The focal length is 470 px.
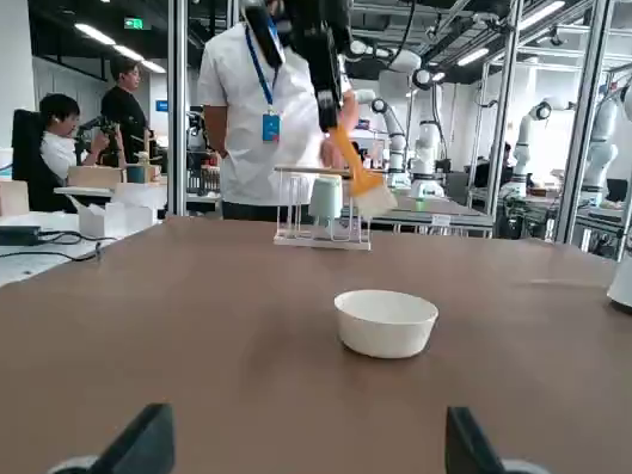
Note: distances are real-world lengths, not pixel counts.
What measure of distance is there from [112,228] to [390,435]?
93.4cm

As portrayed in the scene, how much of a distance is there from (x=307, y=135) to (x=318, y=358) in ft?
3.591

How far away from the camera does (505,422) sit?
37.6 centimetres

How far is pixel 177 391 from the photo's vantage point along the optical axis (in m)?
0.403

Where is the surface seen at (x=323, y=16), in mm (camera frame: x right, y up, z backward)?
(9, 248, -532)

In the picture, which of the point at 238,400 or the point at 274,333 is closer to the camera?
the point at 238,400

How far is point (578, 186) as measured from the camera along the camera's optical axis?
144.5cm

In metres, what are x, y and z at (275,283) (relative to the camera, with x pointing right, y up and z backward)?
(-0.065, -0.076, -0.754)

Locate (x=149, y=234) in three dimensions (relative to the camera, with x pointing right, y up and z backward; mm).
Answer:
(-391, 5, -1112)

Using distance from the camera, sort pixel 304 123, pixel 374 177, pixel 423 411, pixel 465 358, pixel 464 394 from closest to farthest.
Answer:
pixel 423 411 < pixel 464 394 < pixel 465 358 < pixel 374 177 < pixel 304 123

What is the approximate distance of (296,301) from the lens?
0.668m

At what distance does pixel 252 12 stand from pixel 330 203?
0.611 meters

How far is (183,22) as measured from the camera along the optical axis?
4.441 ft

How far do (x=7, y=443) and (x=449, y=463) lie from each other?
328 millimetres

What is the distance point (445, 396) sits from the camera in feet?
1.362

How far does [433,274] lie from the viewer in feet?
2.885

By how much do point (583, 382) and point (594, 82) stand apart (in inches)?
48.42

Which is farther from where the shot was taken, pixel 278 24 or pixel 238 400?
pixel 278 24

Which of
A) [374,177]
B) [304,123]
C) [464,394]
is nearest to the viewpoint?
[464,394]

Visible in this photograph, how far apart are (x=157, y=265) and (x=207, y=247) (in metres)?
0.181

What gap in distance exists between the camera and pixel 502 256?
3.598ft

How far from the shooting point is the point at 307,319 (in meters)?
0.597

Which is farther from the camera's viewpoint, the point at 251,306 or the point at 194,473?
the point at 251,306
